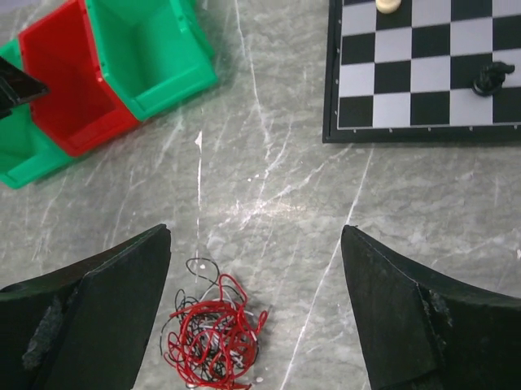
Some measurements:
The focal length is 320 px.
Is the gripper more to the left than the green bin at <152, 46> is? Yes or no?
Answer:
No
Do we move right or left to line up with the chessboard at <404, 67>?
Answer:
Right, that's it.
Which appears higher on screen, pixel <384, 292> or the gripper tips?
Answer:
The gripper tips are higher in the picture.
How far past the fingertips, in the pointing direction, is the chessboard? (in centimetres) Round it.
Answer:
23 cm from the fingertips.
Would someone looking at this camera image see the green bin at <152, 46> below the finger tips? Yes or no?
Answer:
No.
